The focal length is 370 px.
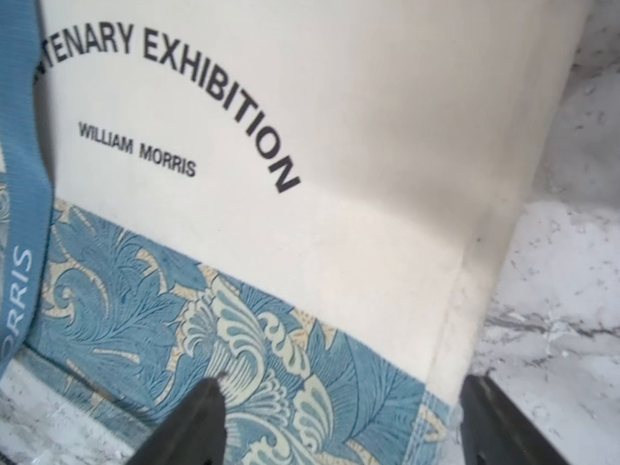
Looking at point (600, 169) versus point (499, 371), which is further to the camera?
point (499, 371)

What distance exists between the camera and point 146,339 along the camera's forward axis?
0.23 m

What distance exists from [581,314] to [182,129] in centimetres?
17.9

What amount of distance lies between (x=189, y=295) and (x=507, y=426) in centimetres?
16.5

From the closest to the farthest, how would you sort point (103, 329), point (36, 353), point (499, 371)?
point (499, 371) → point (103, 329) → point (36, 353)

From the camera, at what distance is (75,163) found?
0.21 metres

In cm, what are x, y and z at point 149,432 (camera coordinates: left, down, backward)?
(10.3, 11.8, -26.1)

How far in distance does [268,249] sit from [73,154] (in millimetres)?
129

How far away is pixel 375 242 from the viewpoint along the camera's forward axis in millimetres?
150

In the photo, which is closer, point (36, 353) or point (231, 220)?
point (231, 220)

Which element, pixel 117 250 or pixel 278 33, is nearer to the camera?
pixel 278 33

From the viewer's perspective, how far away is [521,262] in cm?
14.2

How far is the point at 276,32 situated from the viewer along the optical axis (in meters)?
0.13

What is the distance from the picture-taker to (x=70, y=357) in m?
0.29

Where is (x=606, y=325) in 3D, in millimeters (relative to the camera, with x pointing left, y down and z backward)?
(-112, 32, -136)

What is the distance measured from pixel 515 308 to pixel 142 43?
191mm

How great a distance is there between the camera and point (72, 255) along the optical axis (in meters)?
0.24

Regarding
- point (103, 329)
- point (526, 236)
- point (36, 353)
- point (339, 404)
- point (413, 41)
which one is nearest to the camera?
point (413, 41)

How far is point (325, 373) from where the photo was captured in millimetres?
180

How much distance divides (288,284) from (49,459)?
349mm

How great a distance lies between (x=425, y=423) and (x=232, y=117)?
0.15 metres

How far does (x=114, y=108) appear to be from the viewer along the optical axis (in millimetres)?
184

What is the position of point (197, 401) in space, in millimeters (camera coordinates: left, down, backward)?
(25, 35, -89)
